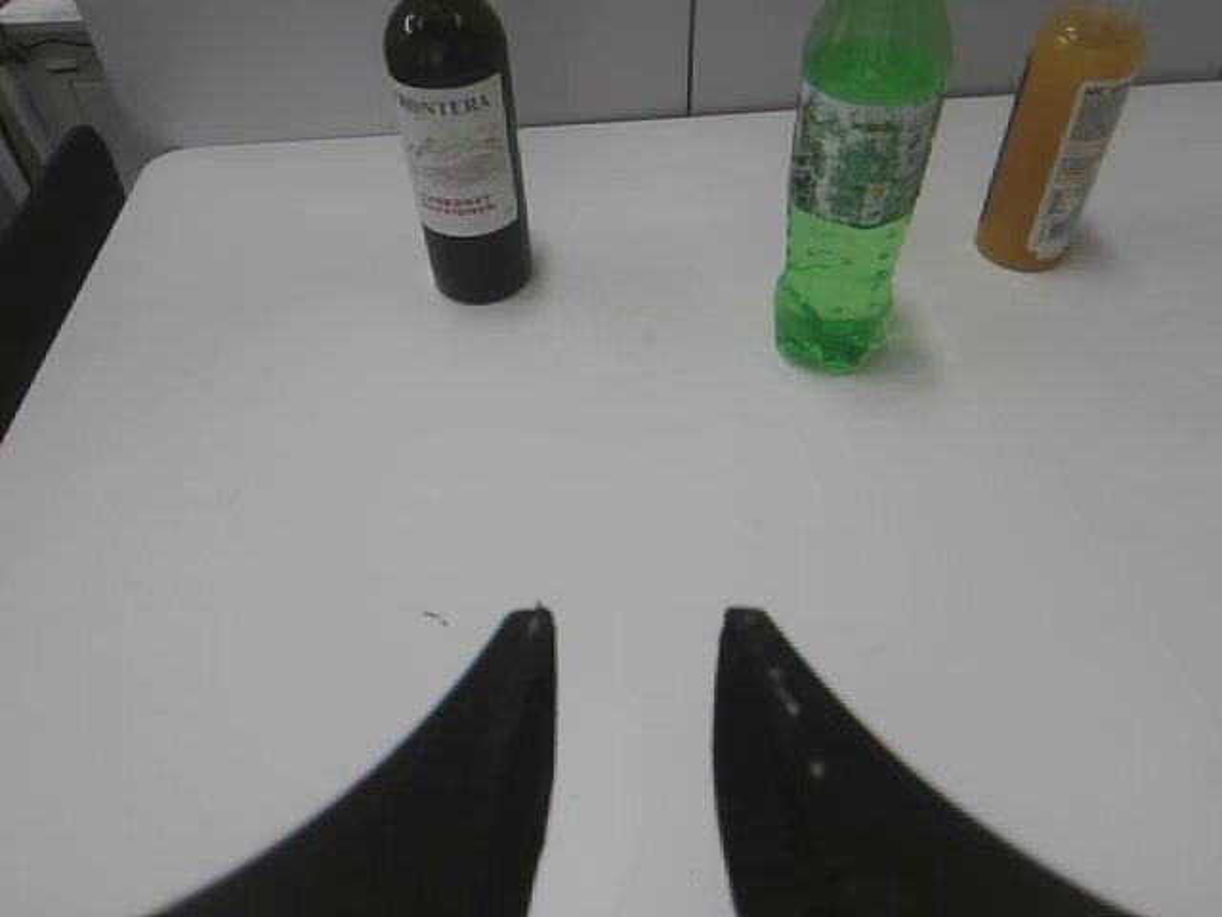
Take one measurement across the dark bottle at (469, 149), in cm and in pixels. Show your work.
Real size ≈ 6.0 cm
Edge pixels: (405, 157), (519, 143)
Size in the image = √((519 - 405)² + (157 - 143)²) = 115 px
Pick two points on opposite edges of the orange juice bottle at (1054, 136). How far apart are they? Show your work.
Real size ≈ 5.4 cm
Edge pixels: (1008, 118), (1104, 156)
Size in the image = √((1104 - 1008)² + (156 - 118)²) = 103 px
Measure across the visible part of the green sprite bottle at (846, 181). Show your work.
Real size ≈ 5.9 cm
Edge pixels: (789, 175), (920, 190)
Size in the image = √((920 - 789)² + (190 - 175)²) = 132 px
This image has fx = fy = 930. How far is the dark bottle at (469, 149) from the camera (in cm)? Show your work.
Distance = focal length · real size / size in the image = 930 · 6.0 / 115 = 48.5 cm
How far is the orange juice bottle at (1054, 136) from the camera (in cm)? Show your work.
Distance = focal length · real size / size in the image = 930 · 5.4 / 103 = 48.8 cm
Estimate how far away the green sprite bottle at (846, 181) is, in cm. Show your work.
Distance = focal length · real size / size in the image = 930 · 5.9 / 132 = 41.6 cm
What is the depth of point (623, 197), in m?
0.636
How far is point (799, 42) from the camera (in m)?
0.675
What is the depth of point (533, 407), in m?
0.496
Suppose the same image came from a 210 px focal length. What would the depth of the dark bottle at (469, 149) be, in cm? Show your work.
Distance = focal length · real size / size in the image = 210 · 6.0 / 115 = 11.0 cm
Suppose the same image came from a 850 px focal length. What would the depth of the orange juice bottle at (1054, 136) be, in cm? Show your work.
Distance = focal length · real size / size in the image = 850 · 5.4 / 103 = 44.6 cm
